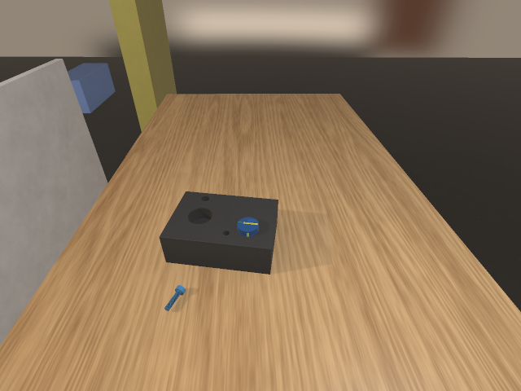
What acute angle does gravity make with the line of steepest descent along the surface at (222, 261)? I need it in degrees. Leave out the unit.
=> 0
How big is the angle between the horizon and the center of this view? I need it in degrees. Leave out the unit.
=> 37
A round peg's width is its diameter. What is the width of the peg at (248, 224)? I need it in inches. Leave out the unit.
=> 1
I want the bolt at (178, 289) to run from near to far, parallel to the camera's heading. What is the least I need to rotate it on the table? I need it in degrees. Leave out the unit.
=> 21
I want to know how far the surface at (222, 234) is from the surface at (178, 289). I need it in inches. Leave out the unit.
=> 3
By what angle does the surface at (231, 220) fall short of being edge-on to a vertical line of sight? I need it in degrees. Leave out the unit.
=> 90
